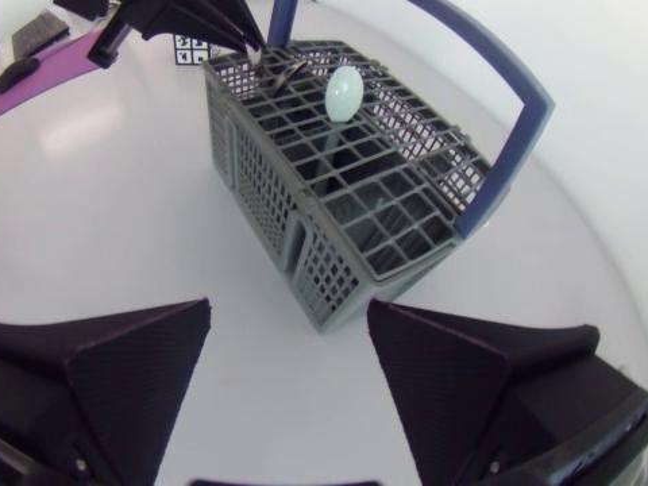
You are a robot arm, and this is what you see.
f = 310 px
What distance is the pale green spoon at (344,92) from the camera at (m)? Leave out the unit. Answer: 0.166
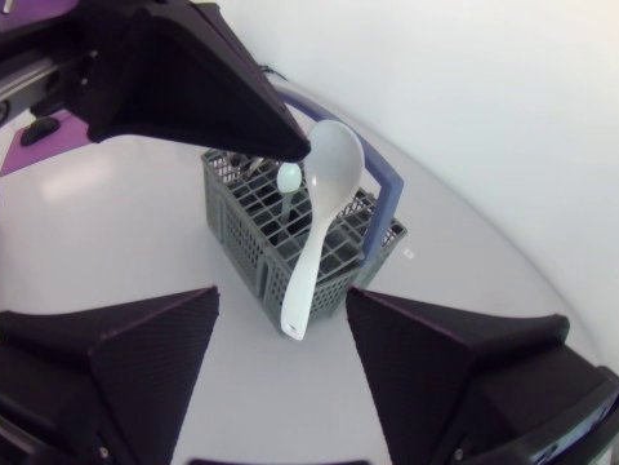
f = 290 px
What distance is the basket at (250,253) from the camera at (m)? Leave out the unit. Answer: 0.310
